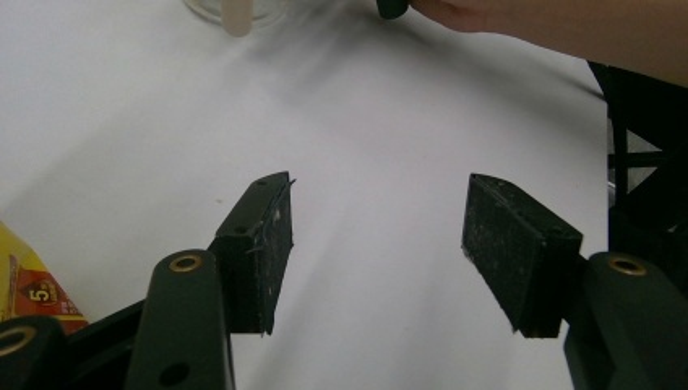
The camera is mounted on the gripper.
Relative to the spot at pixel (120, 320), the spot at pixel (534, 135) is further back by 214 mm.
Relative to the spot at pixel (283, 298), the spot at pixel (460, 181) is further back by 65 mm.
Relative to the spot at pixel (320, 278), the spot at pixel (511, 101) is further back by 113 mm.
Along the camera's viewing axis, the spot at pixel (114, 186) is 174 mm out.
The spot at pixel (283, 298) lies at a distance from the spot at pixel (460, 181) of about 138 mm.
